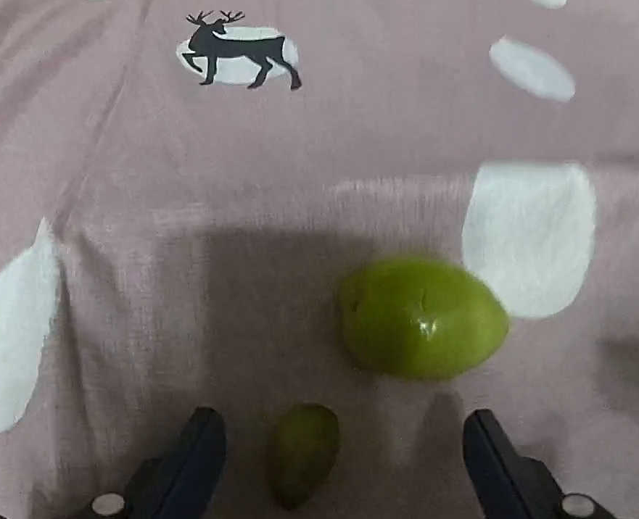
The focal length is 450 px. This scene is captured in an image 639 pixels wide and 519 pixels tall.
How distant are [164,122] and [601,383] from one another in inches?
7.88

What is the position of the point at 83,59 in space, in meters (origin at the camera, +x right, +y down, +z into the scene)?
(-0.137, -0.118, 0.212)

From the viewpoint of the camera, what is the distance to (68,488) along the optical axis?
8.0 centimetres

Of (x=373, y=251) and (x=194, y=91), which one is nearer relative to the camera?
(x=373, y=251)

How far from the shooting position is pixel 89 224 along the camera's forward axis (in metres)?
0.119

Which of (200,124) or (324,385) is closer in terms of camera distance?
(324,385)

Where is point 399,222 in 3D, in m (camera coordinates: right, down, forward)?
(0.026, -0.012, 0.142)

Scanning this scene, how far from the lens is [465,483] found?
115 mm

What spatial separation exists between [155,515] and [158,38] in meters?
0.252

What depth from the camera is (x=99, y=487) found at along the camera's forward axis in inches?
3.32

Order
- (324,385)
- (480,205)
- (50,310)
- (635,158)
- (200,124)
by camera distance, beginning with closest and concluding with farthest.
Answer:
(50,310) < (324,385) < (480,205) < (200,124) < (635,158)

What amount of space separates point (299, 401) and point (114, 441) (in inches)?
2.09

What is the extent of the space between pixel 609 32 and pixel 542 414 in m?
0.437

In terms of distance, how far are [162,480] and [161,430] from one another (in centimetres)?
2.7

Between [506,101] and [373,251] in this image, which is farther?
[506,101]

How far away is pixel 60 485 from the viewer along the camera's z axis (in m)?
0.080

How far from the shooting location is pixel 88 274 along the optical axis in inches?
4.47

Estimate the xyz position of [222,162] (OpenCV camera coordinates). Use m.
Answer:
(-0.034, -0.034, 0.149)

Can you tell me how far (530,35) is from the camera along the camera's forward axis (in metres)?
0.303

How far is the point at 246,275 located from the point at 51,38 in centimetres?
24.1

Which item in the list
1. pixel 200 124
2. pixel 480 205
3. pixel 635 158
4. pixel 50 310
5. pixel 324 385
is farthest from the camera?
pixel 635 158

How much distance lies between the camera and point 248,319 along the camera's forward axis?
128mm

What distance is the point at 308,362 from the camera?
12.8 cm
